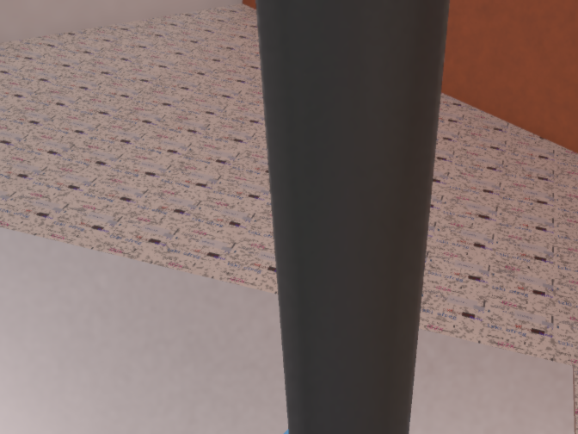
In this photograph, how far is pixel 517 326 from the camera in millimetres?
2249

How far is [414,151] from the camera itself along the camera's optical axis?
271 millimetres

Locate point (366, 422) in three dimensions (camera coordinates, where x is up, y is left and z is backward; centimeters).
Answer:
(-9.4, -3.6, -36.1)

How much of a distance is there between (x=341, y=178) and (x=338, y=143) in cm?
1.5

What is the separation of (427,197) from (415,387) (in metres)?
0.434

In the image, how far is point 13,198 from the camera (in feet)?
8.609

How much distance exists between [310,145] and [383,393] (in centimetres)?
13.9

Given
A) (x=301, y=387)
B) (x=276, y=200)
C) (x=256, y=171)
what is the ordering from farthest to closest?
(x=256, y=171) > (x=301, y=387) > (x=276, y=200)

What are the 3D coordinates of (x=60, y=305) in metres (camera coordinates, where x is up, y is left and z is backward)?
(-0.084, 0.219, -0.757)

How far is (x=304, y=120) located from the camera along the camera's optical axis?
259mm

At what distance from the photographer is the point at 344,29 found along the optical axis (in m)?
0.233

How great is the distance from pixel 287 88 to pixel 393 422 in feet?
0.617

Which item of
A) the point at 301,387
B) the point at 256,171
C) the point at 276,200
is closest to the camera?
the point at 276,200

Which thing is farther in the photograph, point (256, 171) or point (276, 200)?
point (256, 171)

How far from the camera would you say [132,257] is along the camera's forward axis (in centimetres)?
239.2

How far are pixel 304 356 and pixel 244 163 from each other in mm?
2644

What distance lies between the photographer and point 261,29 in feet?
0.833

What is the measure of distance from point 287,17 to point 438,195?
8.814 ft

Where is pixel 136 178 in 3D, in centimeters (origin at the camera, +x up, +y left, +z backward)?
(13.6, 54.2, -280.2)

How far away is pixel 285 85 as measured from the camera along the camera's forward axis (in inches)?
10.05

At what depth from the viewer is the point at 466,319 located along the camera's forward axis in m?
2.262

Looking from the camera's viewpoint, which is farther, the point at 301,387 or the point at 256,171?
the point at 256,171

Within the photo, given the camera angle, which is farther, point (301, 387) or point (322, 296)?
point (301, 387)
